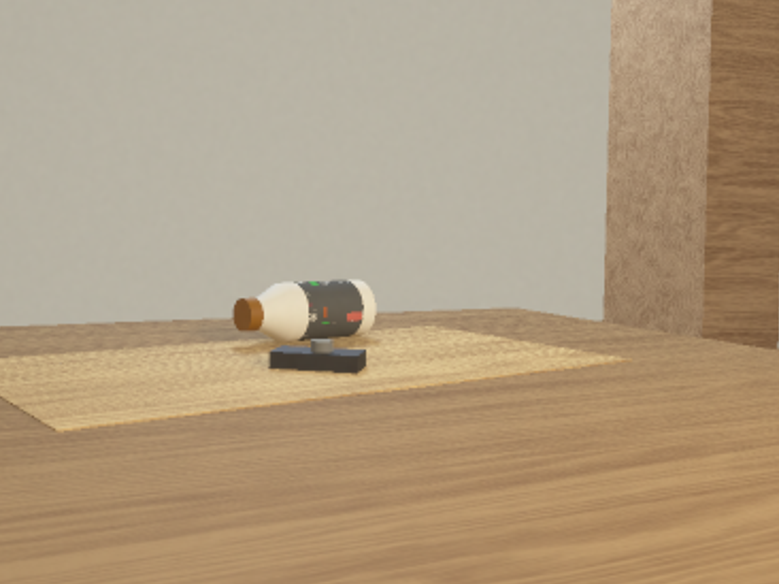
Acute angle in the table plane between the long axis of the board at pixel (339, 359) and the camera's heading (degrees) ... 80
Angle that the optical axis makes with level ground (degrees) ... 5
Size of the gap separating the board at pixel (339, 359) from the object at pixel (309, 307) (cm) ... 8
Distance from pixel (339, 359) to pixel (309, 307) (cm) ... 15
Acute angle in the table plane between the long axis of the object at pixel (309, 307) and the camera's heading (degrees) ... 48
